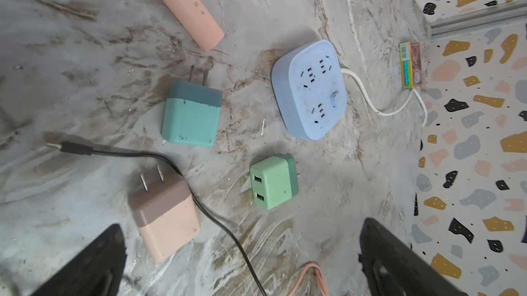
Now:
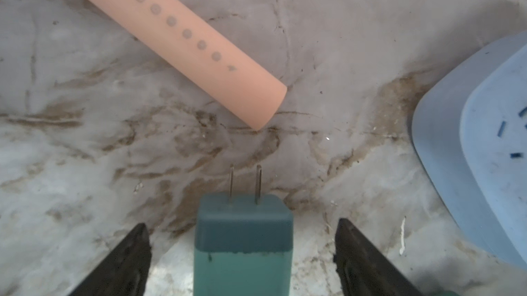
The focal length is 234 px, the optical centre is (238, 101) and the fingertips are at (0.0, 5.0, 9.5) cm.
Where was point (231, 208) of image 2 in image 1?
[192, 83]
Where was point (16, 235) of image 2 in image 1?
[35, 83]
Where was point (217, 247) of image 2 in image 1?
[187, 98]
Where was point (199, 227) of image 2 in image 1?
[177, 87]
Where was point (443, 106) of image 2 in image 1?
[284, 62]
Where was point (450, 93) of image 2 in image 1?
[287, 58]
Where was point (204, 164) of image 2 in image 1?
[172, 67]
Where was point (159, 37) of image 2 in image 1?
out of view
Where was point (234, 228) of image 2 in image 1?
[196, 92]
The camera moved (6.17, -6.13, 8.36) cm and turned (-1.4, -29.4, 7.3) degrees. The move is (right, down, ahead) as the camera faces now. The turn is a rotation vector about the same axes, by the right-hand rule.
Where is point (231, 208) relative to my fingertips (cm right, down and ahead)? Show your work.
Match in image 1: (192, 83)
Lens distortion: small
With the camera's turn undone = (192, 83) rotated by (1.4, 29.4, -7.3) degrees = (313, 75)
Shift in y = 75 - 208 = -133 px
Pixels from centre = 75 - 101 = -26 px
Depth = (focal length * move down - pixels from centre * move ahead) / shift = (234 * (-6.13) - (-26) * 8.36) / (-133) = (-1434.42 - (-217.36)) / (-133) = -1217.06 / (-133) = 9.2 cm
Right of the camera: about -0.3 cm
Down from the camera: about 3.9 cm
Offset = (right, down, depth) - fingertips = (-0.3, 3.9, 9.2) - (0.0, 5.0, 9.5) = (-0.3, -1.1, -0.3) cm
If I closed now, would that point be between the fingertips? maybe
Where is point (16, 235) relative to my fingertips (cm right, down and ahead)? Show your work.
Match in image 1: (35, 83)
Lens distortion: small
With the camera's turn undone = (35, 83) rotated by (1.4, 29.4, -7.3) degrees = (189, 95)
Shift in x = 189 - 16 = 173 px
Pixels from centre = 189 - 238 = -49 px
Depth = (focal length * move right - pixels from centre * move ahead) / shift = (234 * 6.17 - (-49) * 8.36) / 173 = (1443.78 - (-409.64)) / 173 = 1853.42 / 173 = 10.7 cm
Right of the camera: about -10.2 cm
Down from the camera: about 5.7 cm
Offset = (right, down, depth) - fingertips = (-10.2, 5.7, 10.7) - (0.0, 5.0, 9.5) = (-10.2, 0.7, 1.2) cm
If I closed now, would that point be between the fingertips? no
